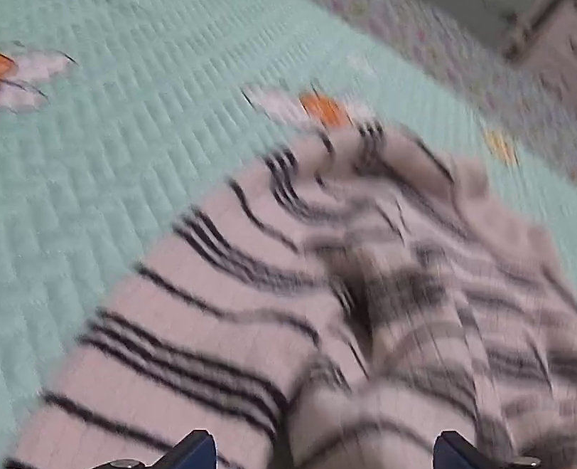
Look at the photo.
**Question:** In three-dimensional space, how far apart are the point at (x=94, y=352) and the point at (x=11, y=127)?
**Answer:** ~17.8 cm

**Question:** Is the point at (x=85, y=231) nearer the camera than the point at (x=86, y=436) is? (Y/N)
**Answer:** N

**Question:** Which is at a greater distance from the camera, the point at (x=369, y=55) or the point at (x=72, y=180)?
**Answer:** the point at (x=369, y=55)

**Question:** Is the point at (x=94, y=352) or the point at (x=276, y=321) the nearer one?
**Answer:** the point at (x=94, y=352)

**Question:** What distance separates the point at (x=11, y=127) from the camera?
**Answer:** ~31.2 cm

